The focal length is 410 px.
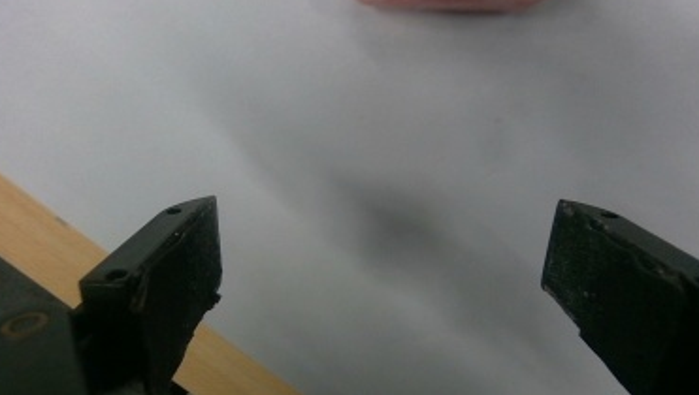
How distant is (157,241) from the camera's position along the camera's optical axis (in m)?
0.073

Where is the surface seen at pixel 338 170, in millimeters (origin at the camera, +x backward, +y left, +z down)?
(-141, 4, -9)

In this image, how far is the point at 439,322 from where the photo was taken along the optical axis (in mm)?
154

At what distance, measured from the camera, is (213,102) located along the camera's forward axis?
137 millimetres

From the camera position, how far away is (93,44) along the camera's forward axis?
0.133 m

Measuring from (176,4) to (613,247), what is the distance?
0.448 feet

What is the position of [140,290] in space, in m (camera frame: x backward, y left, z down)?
(-0.063, 0.033, 0.015)

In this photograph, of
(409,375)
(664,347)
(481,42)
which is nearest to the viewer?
(664,347)

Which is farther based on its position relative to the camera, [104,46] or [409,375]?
[409,375]

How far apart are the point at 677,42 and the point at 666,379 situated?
0.112m

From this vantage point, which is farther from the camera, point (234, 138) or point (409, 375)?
point (409, 375)

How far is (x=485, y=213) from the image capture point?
0.143 metres

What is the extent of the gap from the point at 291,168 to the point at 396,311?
6.6 cm

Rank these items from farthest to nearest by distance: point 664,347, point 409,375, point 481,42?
1. point 409,375
2. point 481,42
3. point 664,347

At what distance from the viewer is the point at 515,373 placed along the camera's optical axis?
6.24 inches

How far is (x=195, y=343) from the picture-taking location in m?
0.162

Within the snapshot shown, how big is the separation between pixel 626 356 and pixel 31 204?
18.7 centimetres

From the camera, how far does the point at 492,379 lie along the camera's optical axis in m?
0.159

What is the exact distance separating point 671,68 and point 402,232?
99 millimetres

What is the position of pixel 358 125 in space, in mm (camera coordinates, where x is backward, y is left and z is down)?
(-137, -3, -24)

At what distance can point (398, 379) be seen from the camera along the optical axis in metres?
0.161

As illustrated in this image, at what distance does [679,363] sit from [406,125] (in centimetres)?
9.4

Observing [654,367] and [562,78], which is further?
[562,78]
